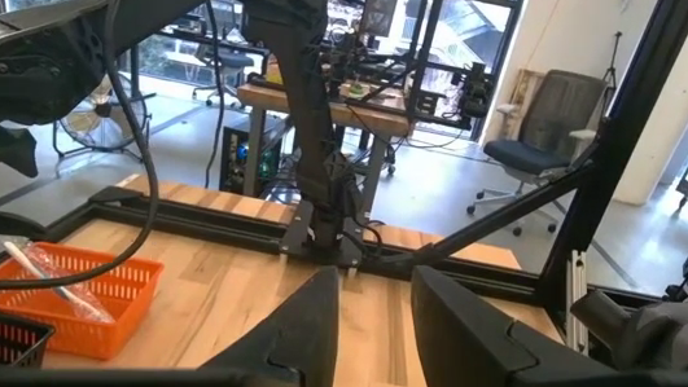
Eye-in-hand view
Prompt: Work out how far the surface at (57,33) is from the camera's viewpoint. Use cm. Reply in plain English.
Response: The surface at (57,33) appears at a camera distance of 28.2 cm.

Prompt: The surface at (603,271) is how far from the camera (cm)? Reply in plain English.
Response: Measured from the camera, the surface at (603,271) is 270.0 cm away.

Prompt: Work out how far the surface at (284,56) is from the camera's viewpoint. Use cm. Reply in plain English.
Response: The surface at (284,56) is at a depth of 47.3 cm.

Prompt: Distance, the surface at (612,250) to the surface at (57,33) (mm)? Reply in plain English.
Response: From the surface at (612,250) to the surface at (57,33) it is 3527 mm.

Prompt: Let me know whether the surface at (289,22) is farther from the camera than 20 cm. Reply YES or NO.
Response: YES.

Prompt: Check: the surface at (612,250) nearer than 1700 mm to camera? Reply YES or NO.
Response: NO.

